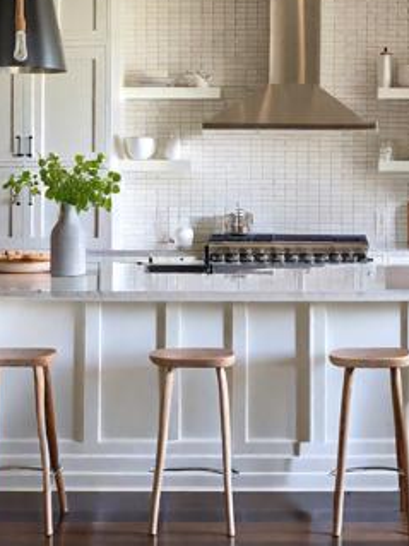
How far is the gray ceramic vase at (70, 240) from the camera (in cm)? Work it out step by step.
Endpoints: (68, 204), (68, 277)
Physical size ≈ 30.4 cm
Size in the image = 277 - 204 = 73 px
Focal length ≈ 1070 px
Depth = focal length · physical size / size in the image = 1070 · 30.4 / 73 = 445.6 cm
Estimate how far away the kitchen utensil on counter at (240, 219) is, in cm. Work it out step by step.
Endpoints: (238, 203), (238, 235)
Physical size ≈ 21.0 cm
Size in the image = 235 - 203 = 32 px
Depth = focal length · physical size / size in the image = 1070 · 21.0 / 32 = 702.2 cm
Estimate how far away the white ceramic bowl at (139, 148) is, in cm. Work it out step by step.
Endpoints: (124, 148), (156, 148)
Physical size ≈ 20.5 cm
Size in the image = 156 - 124 = 32 px
Depth = focal length · physical size / size in the image = 1070 · 20.5 / 32 = 685.5 cm
